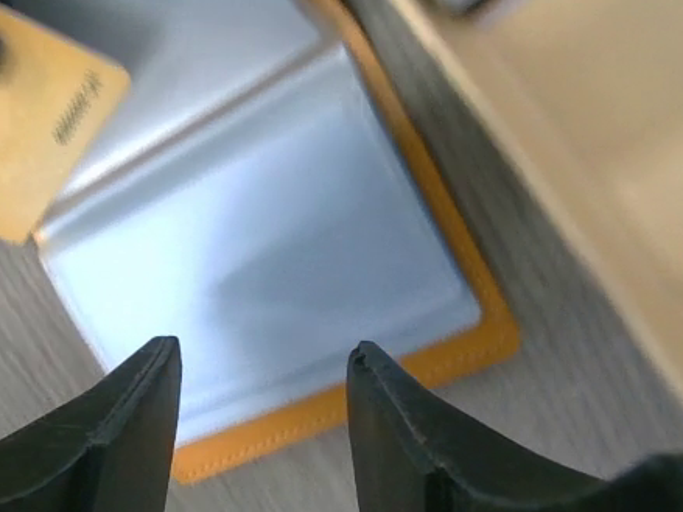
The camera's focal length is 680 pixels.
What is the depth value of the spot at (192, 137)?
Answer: 15.0 centimetres from the camera.
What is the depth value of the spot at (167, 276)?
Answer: 16.2 centimetres from the camera.
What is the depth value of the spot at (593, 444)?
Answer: 17.3 centimetres from the camera.
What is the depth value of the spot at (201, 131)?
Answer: 14.9 centimetres from the camera.
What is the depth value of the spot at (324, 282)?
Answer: 16.0 centimetres from the camera.
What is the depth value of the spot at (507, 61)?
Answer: 14.4 centimetres from the camera.
